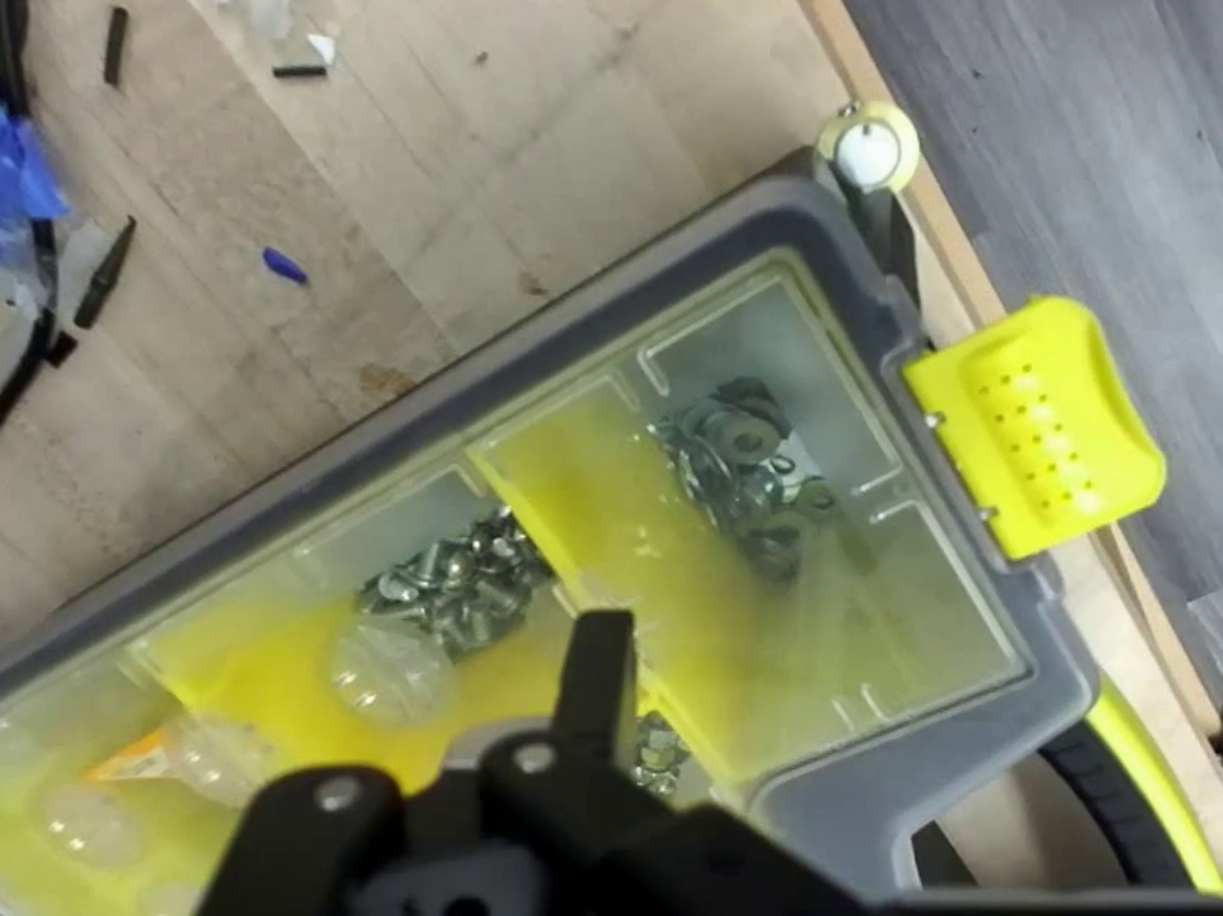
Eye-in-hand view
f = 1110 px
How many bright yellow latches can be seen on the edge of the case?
There is one bright yellow latch.
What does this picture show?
A grey and yellow organizer case with a clear lid, holding small metal hardware, sits on a wooden surface with black gripper parts in the foreground.
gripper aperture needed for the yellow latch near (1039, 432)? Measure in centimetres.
3.4 centimeters
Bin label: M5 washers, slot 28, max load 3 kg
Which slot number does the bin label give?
Slot 28
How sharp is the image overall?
Somewhat soft and slightly blurry
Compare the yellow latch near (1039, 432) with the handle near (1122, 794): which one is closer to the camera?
the yellow latch
